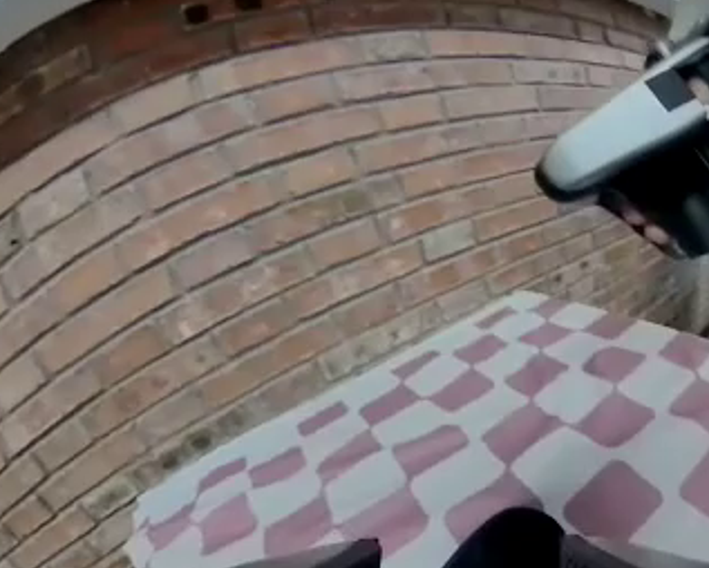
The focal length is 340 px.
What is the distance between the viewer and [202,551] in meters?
0.342

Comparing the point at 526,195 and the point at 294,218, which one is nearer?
the point at 294,218

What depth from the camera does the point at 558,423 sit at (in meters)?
0.299

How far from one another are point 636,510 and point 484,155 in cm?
63.1

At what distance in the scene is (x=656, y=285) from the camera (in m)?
0.863

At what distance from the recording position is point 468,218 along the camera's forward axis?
62.9 centimetres

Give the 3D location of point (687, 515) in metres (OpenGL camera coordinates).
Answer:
(0.252, -0.173, -0.136)

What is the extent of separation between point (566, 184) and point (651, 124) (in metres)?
0.046

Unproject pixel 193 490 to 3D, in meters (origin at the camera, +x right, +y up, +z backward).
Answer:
(-0.264, -0.290, -0.460)

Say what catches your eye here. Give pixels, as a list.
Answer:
- brick wall (86, 247)

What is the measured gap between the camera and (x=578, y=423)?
0.284 m

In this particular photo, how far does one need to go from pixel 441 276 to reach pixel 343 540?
47.5 centimetres

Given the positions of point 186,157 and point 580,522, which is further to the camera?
point 186,157

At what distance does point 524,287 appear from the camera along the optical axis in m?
0.687

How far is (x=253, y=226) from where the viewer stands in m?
0.529

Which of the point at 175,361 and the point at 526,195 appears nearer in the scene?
the point at 175,361

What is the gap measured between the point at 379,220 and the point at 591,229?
1.839 ft

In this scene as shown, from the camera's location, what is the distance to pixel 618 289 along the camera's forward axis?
0.798 m
